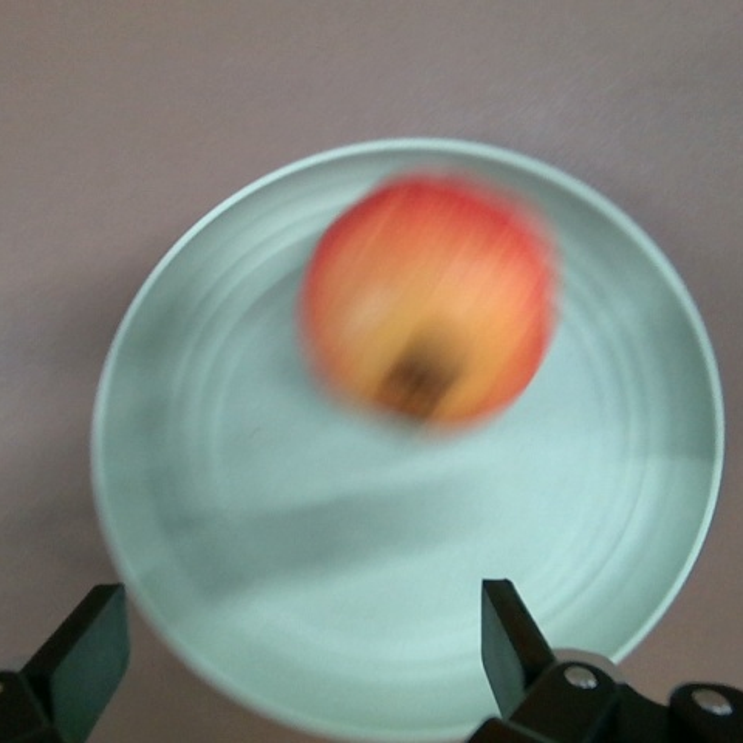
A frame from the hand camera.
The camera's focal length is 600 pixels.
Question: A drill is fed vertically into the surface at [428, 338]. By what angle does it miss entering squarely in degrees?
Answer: 11

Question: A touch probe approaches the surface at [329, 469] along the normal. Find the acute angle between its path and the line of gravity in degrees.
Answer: 1

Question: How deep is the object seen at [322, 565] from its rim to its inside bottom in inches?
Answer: 0.9

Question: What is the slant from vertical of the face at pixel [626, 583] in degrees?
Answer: 58

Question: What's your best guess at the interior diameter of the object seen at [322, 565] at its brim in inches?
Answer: 8.6

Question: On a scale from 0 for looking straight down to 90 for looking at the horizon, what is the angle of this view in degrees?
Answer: 11

